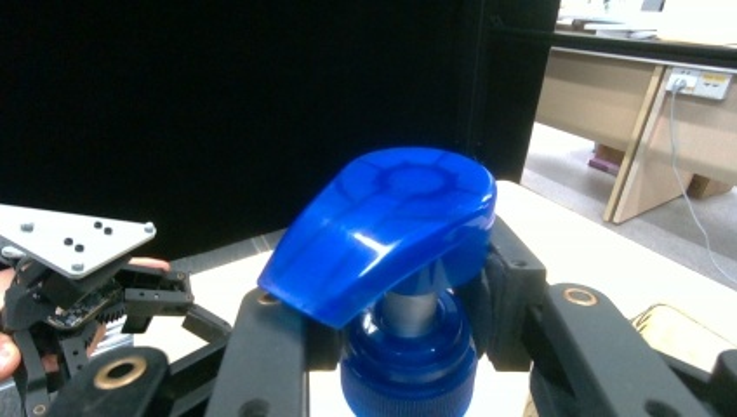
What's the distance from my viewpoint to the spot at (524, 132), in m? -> 1.35 m
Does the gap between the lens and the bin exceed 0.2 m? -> This photo doesn't show any bin.
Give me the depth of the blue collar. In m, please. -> 0.07 m
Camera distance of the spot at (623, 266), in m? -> 0.46 m
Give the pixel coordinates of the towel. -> I don't see the towel anywhere in the frame.
